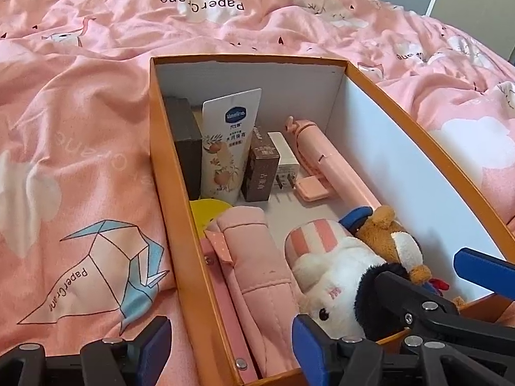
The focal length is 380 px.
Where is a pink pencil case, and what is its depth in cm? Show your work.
Pixel: (258, 265)
Edge pixels: (232, 300), (293, 277)
Span in pixels = √((293 − 232)² + (300 − 277)²) = 65 px
Real span ≈ 3.7 cm
Distance from the camera = focal length × real span / span in pixels = 380 × 3.7 / 65 = 21.6 cm
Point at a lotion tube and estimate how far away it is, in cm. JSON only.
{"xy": [227, 144], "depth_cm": 31.8}
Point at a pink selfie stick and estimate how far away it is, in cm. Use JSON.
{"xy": [328, 160], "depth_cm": 37.9}
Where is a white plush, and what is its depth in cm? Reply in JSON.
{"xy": [334, 271], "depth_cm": 22.4}
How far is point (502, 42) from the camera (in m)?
1.82
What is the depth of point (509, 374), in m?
0.09
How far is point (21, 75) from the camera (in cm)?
35.9
